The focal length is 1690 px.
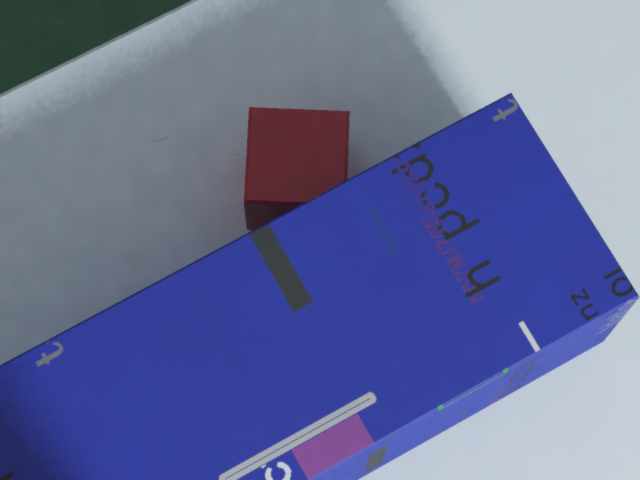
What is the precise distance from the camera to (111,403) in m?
0.512

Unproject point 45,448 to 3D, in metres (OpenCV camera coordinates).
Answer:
(-0.083, 0.063, 0.508)

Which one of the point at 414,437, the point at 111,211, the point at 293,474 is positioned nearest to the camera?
the point at 293,474

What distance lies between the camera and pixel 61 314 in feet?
1.931

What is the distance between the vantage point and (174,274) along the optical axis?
0.523m

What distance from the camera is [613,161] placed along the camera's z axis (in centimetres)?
60.6

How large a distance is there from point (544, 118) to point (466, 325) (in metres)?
0.120

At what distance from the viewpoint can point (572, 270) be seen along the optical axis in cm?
52.5

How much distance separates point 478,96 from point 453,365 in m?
0.132

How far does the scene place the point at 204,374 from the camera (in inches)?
20.28

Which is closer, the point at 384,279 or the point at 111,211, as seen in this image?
the point at 384,279

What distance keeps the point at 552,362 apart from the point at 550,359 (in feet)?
0.038

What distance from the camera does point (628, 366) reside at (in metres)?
0.585

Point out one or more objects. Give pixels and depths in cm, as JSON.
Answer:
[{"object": "block", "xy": [292, 159], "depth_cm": 56.8}]

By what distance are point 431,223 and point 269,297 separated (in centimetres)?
5.6

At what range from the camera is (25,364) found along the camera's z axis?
1.691 ft

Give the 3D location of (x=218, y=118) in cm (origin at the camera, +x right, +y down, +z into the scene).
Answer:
(-3.7, -4.4, 60.9)

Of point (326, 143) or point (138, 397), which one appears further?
point (326, 143)
